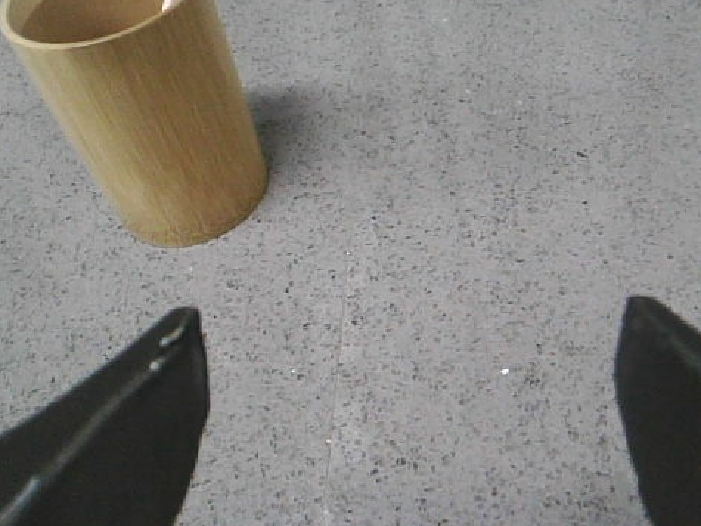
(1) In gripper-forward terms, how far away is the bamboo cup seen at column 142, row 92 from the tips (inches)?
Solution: 7.2 in.
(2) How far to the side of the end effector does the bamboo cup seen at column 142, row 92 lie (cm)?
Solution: Left: 11.1 cm.
